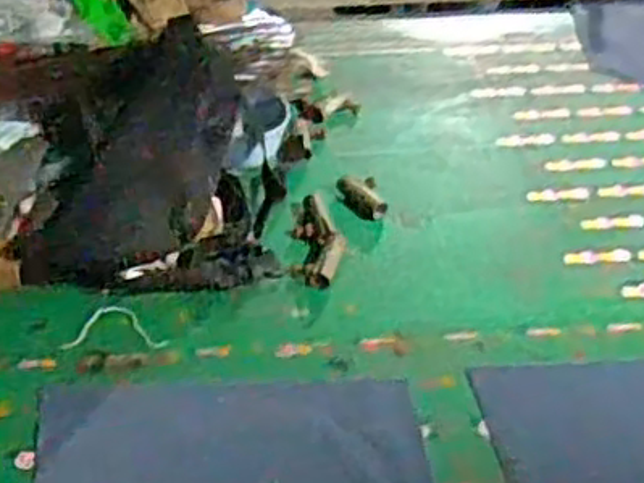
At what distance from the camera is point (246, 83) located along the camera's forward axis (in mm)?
1095

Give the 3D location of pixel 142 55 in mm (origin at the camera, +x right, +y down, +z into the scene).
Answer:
(-201, -209, 1095)

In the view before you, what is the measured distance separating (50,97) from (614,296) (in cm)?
62.9

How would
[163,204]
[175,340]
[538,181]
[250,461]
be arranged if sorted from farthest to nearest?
[538,181], [163,204], [175,340], [250,461]

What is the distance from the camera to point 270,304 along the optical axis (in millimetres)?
948

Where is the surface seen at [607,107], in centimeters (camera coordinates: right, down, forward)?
(34.8, -16.4, 129.1)

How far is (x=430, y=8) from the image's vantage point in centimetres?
157.1

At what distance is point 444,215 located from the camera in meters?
1.106

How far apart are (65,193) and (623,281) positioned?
1.887 ft

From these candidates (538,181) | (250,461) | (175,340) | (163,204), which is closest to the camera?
(250,461)

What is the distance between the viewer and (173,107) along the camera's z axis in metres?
1.071

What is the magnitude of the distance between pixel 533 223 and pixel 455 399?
0.300 metres

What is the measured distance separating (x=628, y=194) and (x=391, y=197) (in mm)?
256

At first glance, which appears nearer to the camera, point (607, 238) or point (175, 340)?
point (175, 340)

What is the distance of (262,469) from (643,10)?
43.40 inches

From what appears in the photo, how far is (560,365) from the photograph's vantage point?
0.923m

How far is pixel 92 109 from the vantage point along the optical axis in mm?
1074

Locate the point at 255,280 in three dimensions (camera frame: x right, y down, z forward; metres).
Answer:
(-0.066, 0.038, 0.965)

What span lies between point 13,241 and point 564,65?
0.797m

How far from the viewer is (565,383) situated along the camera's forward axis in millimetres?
906

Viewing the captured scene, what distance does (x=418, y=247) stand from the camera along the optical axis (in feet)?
3.455

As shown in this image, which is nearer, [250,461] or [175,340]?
[250,461]
